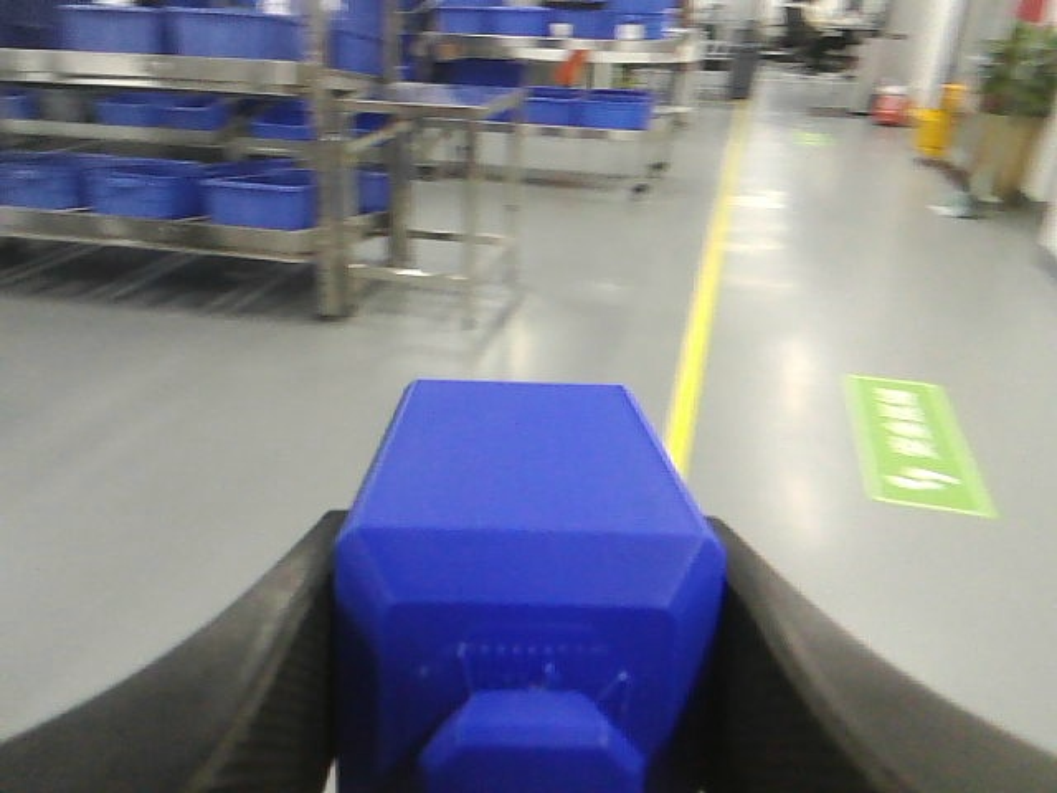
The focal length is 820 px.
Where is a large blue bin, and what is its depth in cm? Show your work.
Pixel: (526, 549)
Edge pixels: (336, 587), (720, 587)
Span in pixels = 720 - 336 = 384 px
Real span ≈ 4.7 cm
Depth = focal length × real span / span in pixels = 820 × 4.7 / 384 = 10.0 cm
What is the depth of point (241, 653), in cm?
8.1
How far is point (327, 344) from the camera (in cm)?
282.8
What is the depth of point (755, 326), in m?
3.043
